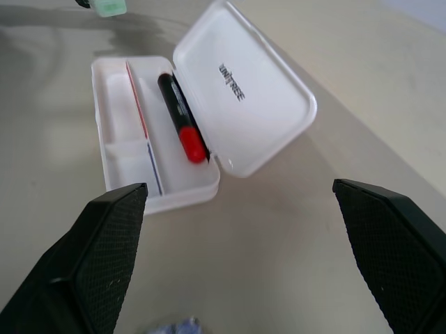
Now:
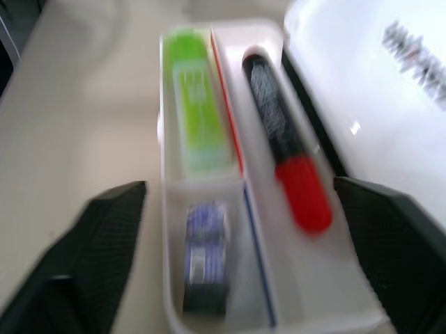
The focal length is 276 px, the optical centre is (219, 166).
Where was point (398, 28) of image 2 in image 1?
[223, 66]
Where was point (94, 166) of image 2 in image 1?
[52, 149]
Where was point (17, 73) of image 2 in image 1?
out of view
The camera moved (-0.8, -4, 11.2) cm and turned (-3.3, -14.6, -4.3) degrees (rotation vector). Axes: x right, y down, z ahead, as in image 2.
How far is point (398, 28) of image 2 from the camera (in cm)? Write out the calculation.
In image 1: (223, 66)
Lens distortion: small
With the camera's turn undone = (223, 66) rotated by (3.3, 14.6, 4.3) degrees = (305, 46)
Shift in x = 305 − 398 = -93 px
Pixels from centre = 305 − 219 = 86 px
Depth = (focal length × move right − pixels from centre × move ahead) ÷ shift = (276 × (-0.8) − 86 × 11.2) ÷ (-93) = (-220.8 − 963.2) ÷ (-93) = -1184 ÷ (-93) = 12.7 cm
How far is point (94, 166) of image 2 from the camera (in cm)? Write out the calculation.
In image 1: (52, 149)
Lens distortion: small
With the camera's turn undone = (52, 149) rotated by (3.3, 14.6, 4.3) degrees = (138, 127)
Shift in x = 138 − 94 = 44 px
Pixels from centre = 138 − 219 = -81 px
Depth = (focal length × move right − pixels from centre × move ahead) ÷ shift = (276 × (-0.8) − (-81) × 11.2) ÷ 44 = (-220.8 − (-907.2)) ÷ 44 = 686.4 ÷ 44 = 15.6 cm
